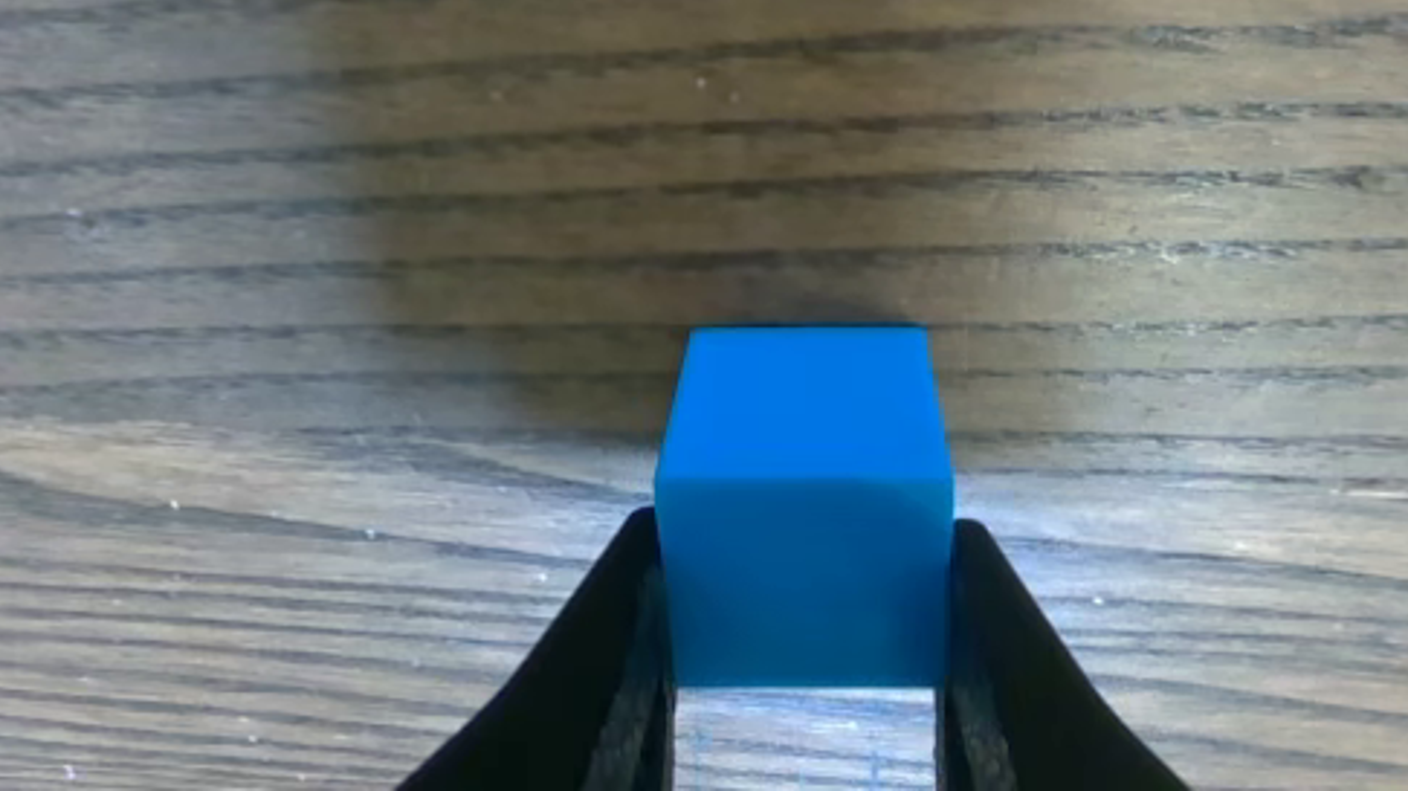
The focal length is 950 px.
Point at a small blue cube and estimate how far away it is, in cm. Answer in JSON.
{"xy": [801, 462], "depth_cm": 8.2}
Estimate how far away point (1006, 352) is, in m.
0.10
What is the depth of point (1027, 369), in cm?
10.5
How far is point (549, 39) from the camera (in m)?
0.09
